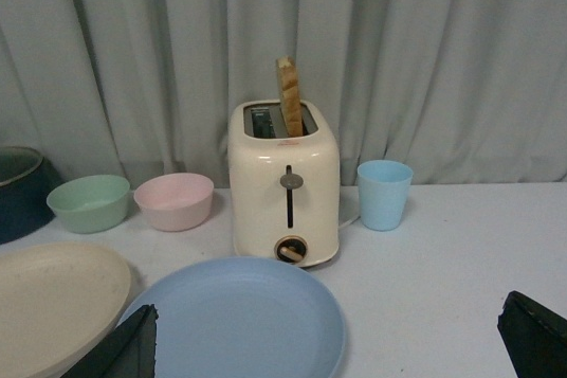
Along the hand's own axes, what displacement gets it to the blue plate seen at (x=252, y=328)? left: 1.4 in; down: 10.0 in; forward: 9.6 in
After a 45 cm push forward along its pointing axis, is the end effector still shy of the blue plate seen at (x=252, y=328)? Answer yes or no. no
